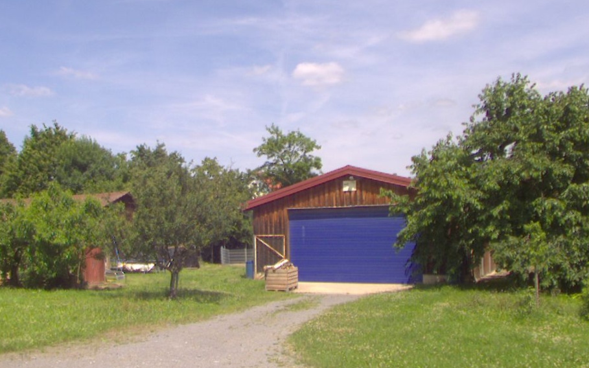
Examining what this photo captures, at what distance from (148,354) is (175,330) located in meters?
2.90

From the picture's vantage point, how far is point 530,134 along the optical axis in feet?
70.0

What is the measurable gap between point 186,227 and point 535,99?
37.3 feet

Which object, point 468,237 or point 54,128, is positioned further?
point 54,128

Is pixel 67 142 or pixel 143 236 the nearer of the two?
pixel 143 236

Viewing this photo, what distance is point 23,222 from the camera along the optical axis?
1992 centimetres

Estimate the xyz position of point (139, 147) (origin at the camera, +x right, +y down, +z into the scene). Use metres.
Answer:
(-15.72, -3.61, 63.48)

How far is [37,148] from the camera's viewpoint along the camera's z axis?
5331cm

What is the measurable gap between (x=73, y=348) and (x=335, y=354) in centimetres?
491

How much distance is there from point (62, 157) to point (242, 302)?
3560 cm

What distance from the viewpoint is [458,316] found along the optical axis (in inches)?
560

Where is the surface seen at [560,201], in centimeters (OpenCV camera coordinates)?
(779, 57, 2028)

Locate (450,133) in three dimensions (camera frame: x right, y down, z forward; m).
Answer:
(5.32, -1.64, 23.46)

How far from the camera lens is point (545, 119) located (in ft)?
69.9

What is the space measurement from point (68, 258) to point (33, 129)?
3813 centimetres

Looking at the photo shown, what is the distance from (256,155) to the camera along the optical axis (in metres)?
61.3

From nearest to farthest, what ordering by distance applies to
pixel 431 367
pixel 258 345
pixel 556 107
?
pixel 431 367, pixel 258 345, pixel 556 107

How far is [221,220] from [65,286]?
7442 millimetres

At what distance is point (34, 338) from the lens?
11844 millimetres

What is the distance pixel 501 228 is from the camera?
68.9 ft

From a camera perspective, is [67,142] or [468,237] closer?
[468,237]

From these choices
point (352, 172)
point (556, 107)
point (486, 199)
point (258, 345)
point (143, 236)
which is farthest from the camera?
point (352, 172)

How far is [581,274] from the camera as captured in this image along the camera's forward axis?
19358 mm
